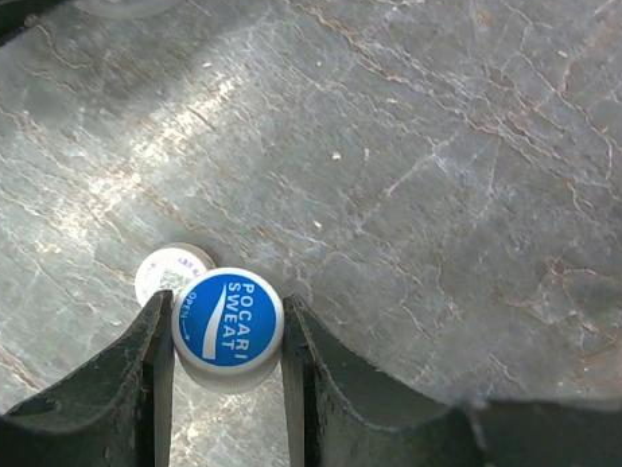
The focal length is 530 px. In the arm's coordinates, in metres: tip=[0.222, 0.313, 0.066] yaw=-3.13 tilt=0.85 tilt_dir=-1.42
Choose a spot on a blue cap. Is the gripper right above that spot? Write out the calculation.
Blue cap: at (226, 318)
Where the gripper would land: (229, 306)
Error right in the image ≈ 0.002 m
Error up in the image ≈ 0.000 m
Image right, in the arm's axes = (cos(yaw), sin(yaw)) = (cos(-3.13), sin(-3.13)) = (-1.000, -0.012)
Image up, in the arm's axes = (-sin(yaw), cos(yaw)) = (0.012, -1.000)
Move = error right × image right + error up × image up = 0.002 × (-1.000, -0.012) + 0.000 × (0.012, -1.000) = (-0.002, 0.000) m
New position = tip + move = (0.222, 0.313) + (-0.002, 0.000) = (0.220, 0.313) m
Length of the move = √((-0.002)² + 0.000²) = 0.002 m
Lined up (within 0.02 m)? 0.002 < 0.02, so yes
